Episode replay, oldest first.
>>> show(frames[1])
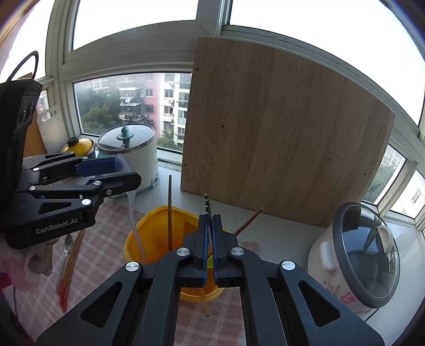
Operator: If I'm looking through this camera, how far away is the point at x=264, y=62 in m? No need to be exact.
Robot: 0.26m.
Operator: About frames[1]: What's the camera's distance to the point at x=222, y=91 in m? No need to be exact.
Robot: It's about 0.32m away.
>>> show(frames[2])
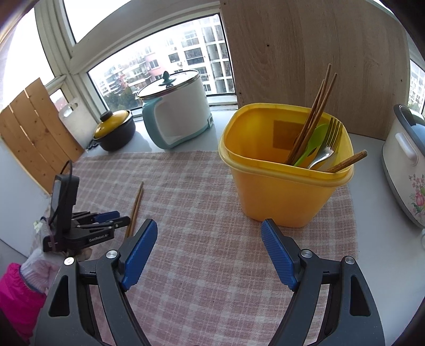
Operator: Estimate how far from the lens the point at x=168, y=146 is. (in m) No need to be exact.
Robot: About 0.38m.
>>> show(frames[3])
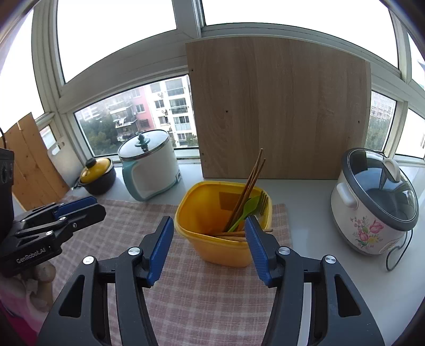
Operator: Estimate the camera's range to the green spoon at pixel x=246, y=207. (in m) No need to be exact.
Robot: Somewhere near 0.28m.
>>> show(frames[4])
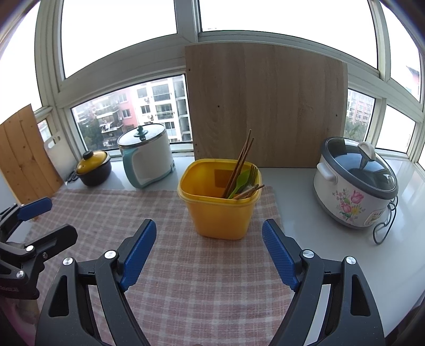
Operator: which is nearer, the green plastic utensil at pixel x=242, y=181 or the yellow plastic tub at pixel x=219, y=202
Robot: It's the yellow plastic tub.
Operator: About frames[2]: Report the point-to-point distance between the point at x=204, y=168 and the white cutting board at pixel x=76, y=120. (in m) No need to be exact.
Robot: I get 0.66m.
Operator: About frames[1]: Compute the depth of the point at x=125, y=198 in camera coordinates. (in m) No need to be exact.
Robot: Around 0.42m.
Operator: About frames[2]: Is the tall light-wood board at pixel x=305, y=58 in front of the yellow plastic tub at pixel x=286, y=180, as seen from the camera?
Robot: no
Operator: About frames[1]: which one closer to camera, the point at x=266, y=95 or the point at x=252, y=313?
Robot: It looks like the point at x=252, y=313 is nearer.
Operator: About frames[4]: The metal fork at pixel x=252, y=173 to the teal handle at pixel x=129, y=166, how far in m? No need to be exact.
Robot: 0.32m
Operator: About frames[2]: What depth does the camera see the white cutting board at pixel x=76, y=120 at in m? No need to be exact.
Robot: Around 0.52m.
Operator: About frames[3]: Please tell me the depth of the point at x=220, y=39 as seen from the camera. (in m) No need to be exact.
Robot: Approximately 0.29m.
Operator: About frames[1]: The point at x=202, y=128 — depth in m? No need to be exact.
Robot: The depth is 0.37m.
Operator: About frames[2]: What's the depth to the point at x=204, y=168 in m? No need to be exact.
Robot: The depth is 0.34m.
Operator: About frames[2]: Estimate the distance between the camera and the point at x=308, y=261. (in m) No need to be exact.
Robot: 0.06m or so.
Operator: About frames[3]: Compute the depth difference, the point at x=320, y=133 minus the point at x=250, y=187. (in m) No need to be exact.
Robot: 0.11m more distance.
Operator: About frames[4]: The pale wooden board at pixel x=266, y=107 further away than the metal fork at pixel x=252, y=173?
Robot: yes
